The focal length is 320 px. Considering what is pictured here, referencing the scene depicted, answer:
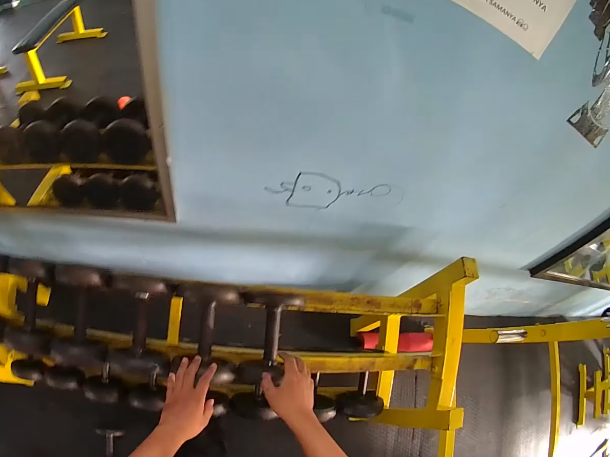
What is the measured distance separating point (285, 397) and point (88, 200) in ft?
3.62

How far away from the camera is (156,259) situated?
41.87 inches

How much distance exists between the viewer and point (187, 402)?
0.47 metres

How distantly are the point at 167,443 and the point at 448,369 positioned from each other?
78.0 centimetres

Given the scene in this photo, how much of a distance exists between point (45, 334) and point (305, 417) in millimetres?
589

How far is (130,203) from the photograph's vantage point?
1104 millimetres

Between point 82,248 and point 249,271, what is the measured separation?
0.65 m

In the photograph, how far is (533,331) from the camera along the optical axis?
95.8 centimetres

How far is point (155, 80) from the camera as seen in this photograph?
1.301 ft

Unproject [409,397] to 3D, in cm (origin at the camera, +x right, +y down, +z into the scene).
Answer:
(58.5, 83.8, 141.6)

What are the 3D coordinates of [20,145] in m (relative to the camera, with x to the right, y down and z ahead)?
(-0.830, -0.290, 0.645)

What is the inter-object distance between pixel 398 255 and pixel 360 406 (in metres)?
0.53

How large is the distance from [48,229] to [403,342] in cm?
171.5

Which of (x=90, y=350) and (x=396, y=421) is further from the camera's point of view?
(x=396, y=421)

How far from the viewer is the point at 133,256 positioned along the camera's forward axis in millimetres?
1042

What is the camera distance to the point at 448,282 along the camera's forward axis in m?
0.87

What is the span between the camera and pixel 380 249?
0.96 m

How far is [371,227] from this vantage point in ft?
2.77

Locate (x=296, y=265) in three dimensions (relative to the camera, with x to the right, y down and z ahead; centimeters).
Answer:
(-2.8, 12.6, 107.9)
